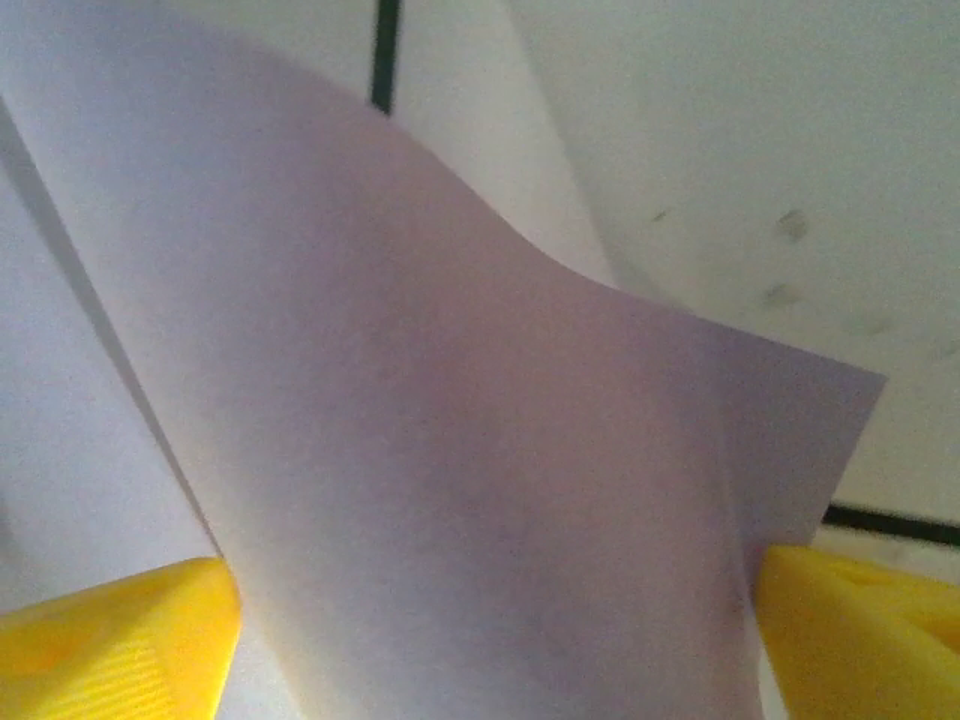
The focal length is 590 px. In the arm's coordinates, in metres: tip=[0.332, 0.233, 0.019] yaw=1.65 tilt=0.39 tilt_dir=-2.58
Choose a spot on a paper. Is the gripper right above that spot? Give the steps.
Paper: pixel (452, 452)
Where the gripper would land: (499, 566)
Error right in the picture ≈ -0.007 m
Error up in the picture ≈ 0.020 m
Picture right, in the arm's axes = (cos(yaw), sin(yaw)) = (cos(1.65), sin(1.65)) = (-0.079, 0.997)
Picture up, in the arm's axes = (-sin(yaw), cos(yaw)) = (-0.997, -0.079)
Move = error right × picture right + error up × picture up = -0.007 × (-0.079, 0.997) + 0.020 × (-0.997, -0.079) = (-0.019, -0.009) m
Target = tip + move = (0.332, 0.233) + (-0.019, -0.009) = (0.313, 0.224) m
Distance to move = √((-0.019)² + (-0.009)²) = 0.021 m
Lined up (within 0.02 m)? 0.021 ≥ 0.02, so no
